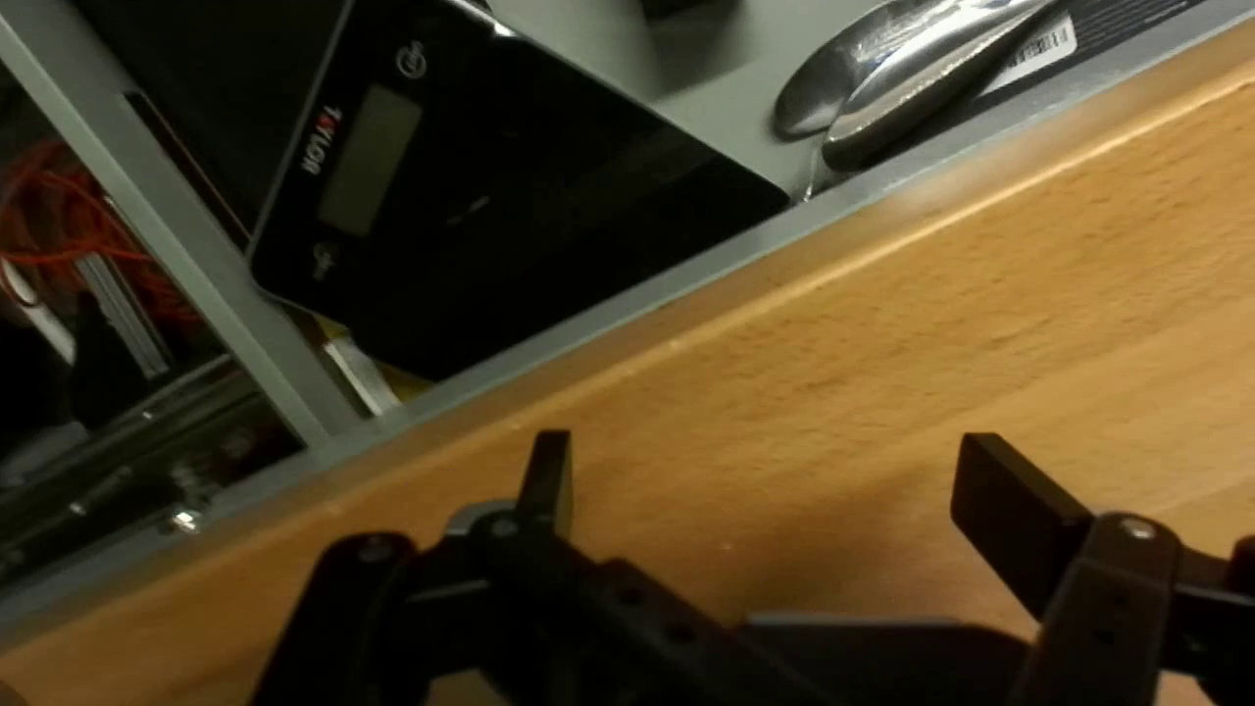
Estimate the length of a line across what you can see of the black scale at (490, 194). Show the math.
Actual span ≈ 14.6 cm
Opposite edges: (407, 369), (584, 74)
Span in pixels = √((584 − 407)² + (369 − 74)²) = 344 px
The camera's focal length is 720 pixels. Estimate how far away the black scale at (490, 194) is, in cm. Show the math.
Distance from the camera = focal length × actual span ÷ span in pixels = 720 × 14.6 ÷ 344 = 30.6 cm
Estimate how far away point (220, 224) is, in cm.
31.2
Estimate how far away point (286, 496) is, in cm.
24.2
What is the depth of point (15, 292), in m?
1.189
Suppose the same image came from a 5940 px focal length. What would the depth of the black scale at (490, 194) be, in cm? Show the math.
Distance from the camera = focal length × actual span ÷ span in pixels = 5940 × 14.6 ÷ 344 = 252.1 cm
